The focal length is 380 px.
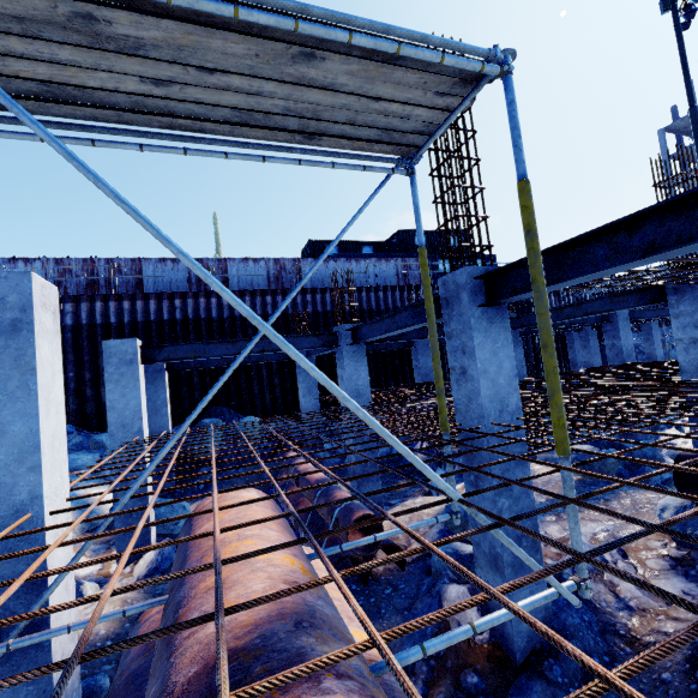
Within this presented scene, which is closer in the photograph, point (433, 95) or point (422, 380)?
point (433, 95)

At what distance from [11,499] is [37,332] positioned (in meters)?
1.34

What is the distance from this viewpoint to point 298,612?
224 cm

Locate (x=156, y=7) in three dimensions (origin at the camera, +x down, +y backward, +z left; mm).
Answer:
(-2054, -2298, 1154)

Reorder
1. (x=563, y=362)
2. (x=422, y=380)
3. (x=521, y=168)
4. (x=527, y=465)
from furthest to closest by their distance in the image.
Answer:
(x=563, y=362) → (x=422, y=380) → (x=527, y=465) → (x=521, y=168)

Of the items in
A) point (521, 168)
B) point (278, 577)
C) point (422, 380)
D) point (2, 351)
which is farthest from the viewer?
point (422, 380)

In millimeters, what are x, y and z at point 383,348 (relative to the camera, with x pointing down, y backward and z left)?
(-39, -15624, -1425)

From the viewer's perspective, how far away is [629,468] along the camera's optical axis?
9.26 m

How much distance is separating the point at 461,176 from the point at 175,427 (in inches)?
613

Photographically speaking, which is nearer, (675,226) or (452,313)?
(675,226)

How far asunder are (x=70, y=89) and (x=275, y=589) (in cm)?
382

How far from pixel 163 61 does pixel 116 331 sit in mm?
16214

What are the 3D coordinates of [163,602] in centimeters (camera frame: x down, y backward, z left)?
(200, -312, 145)

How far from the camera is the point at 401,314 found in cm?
703

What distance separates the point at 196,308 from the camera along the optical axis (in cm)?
1765

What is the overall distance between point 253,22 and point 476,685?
259 inches

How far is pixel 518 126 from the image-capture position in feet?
9.25

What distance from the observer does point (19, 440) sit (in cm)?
318

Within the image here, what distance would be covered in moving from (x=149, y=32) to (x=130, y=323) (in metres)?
16.4

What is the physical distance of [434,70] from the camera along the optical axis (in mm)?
2974

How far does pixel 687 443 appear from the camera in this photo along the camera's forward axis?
41.3ft

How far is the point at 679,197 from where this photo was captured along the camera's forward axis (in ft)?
8.70

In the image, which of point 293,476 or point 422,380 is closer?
point 293,476
